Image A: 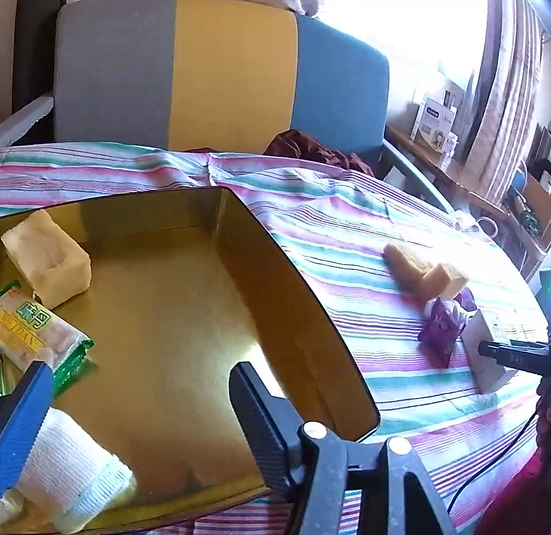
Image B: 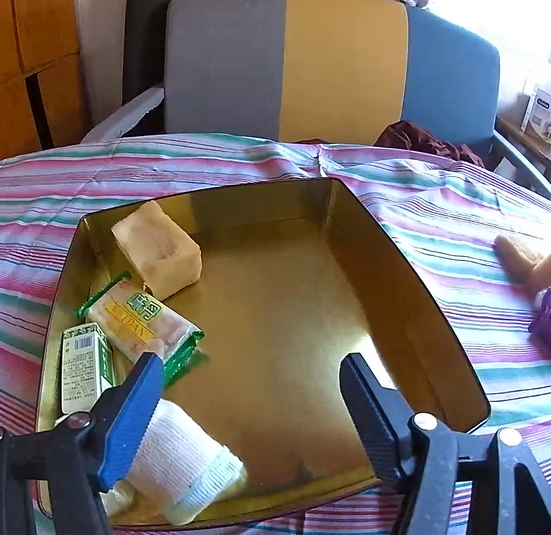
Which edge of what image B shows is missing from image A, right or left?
left
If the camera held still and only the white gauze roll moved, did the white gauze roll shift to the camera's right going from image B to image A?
no
